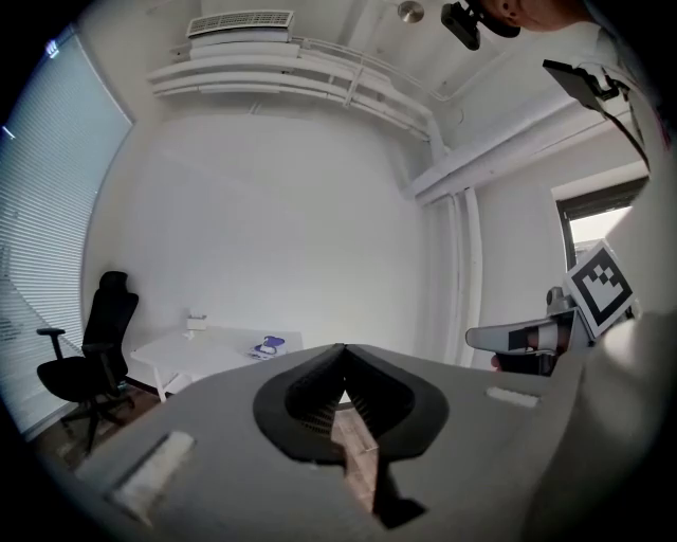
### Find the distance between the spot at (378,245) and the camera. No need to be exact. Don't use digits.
One hundred twenty-nine centimetres

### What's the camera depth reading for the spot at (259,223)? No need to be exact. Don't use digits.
One hundred three centimetres

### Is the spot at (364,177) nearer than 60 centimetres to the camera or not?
No

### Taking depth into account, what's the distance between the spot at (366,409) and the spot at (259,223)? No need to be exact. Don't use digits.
One hundred eighteen centimetres

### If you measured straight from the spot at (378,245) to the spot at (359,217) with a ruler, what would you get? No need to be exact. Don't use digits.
Twenty-eight centimetres

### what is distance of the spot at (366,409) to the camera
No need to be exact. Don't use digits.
Eight centimetres

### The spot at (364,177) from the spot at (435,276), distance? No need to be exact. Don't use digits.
One hundred eighteen centimetres

